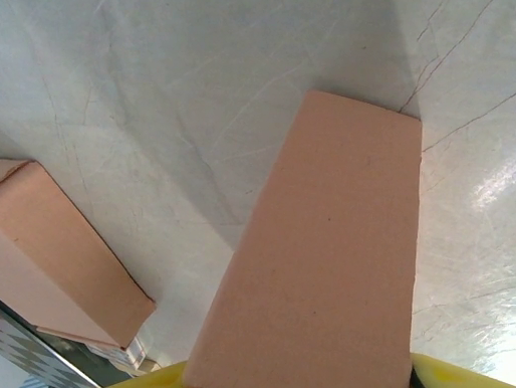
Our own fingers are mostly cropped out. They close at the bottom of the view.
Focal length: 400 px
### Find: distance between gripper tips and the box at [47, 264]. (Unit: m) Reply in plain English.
About 0.212 meters from the box at [47, 264].

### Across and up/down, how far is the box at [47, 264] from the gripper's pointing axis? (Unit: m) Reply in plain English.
Shift 0.154 meters to the left and 0.053 meters down.

